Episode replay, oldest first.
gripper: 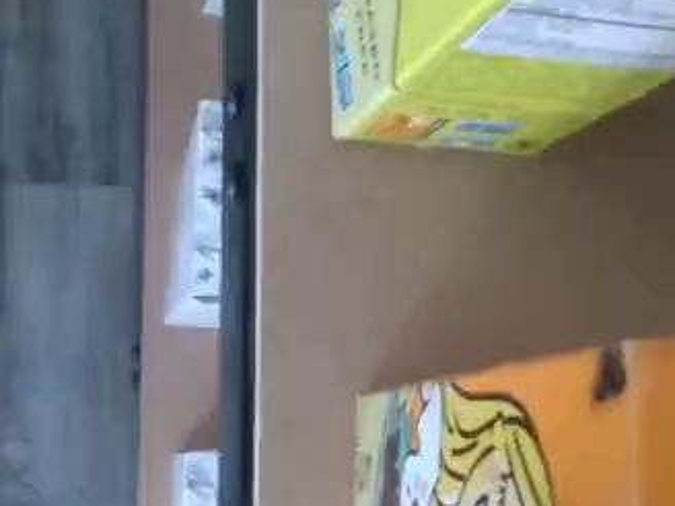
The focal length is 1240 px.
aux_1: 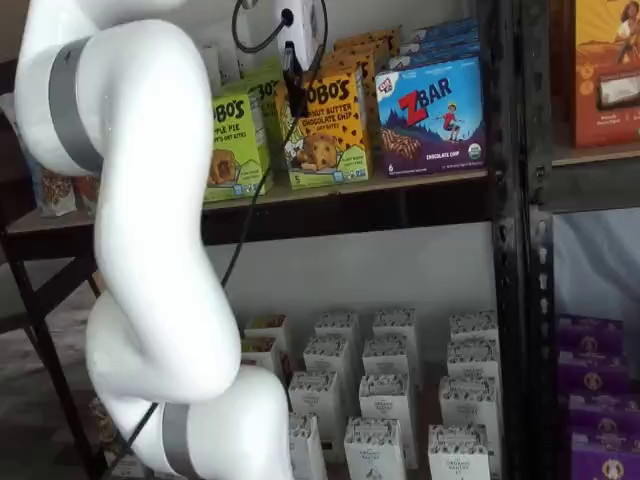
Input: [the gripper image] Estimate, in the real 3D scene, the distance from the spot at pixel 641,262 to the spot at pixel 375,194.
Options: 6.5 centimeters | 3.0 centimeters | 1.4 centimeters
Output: 6.5 centimeters
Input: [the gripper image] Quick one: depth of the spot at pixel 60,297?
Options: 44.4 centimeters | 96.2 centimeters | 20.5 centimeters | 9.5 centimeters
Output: 96.2 centimeters
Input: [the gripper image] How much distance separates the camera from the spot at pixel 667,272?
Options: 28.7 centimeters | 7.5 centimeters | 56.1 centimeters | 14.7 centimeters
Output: 28.7 centimeters
